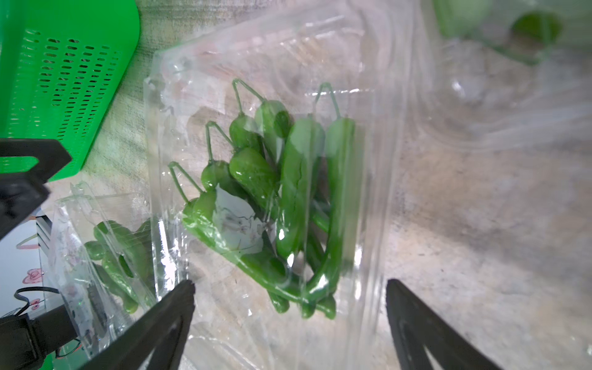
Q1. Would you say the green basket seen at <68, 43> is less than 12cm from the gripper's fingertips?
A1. No.

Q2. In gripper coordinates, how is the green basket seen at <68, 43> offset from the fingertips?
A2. Move the gripper 19.1cm to the left, 10.5cm up and 14.2cm forward.

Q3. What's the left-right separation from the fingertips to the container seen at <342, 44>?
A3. I'd say 3.2cm to the right.

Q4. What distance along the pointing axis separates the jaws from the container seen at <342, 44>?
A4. About 8.9cm, forward only.

